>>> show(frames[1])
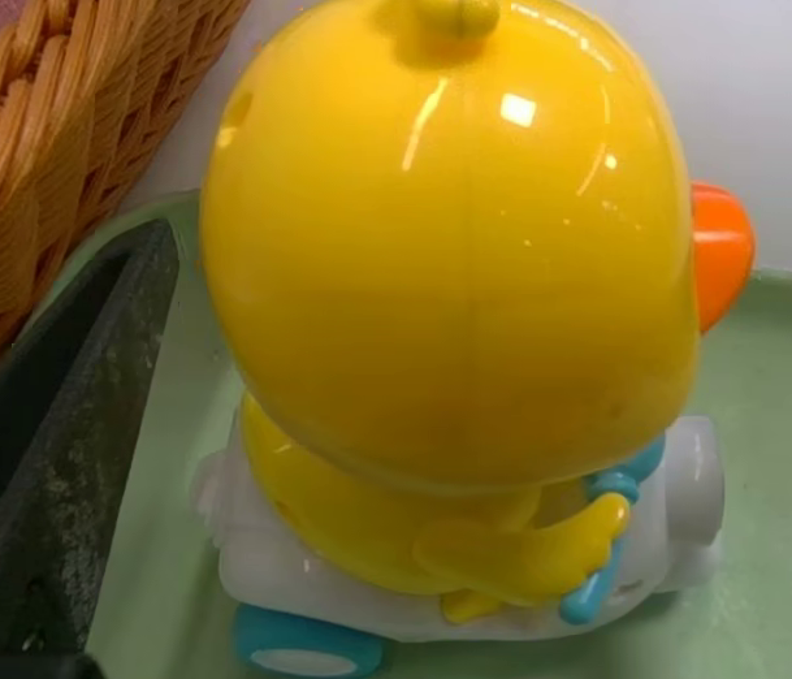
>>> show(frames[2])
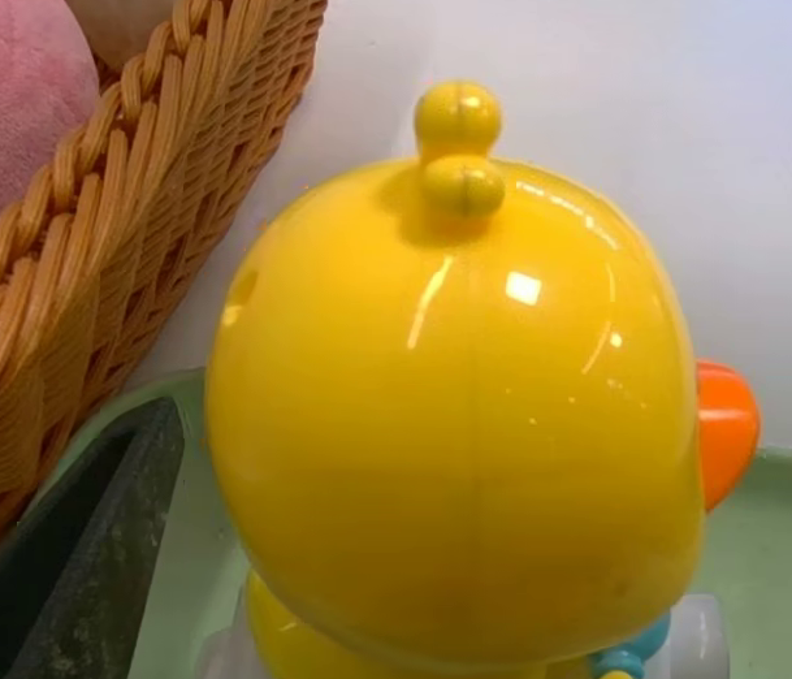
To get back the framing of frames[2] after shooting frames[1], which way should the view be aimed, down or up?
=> up
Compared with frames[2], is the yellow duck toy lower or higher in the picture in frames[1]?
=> higher
